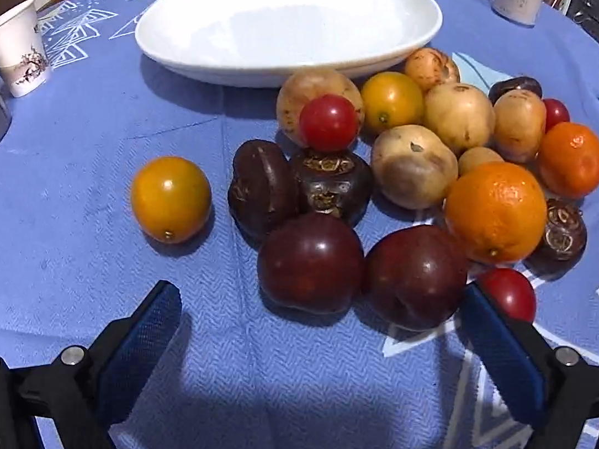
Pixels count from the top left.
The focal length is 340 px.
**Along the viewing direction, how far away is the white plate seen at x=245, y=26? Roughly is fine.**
Approx. 27 centimeters.

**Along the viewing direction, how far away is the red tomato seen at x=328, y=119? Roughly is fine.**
Approx. 15 centimeters.

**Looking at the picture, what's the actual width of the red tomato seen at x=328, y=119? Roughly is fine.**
Approx. 3 centimeters.

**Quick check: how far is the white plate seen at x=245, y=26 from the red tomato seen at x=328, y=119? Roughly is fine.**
Approx. 18 centimeters.

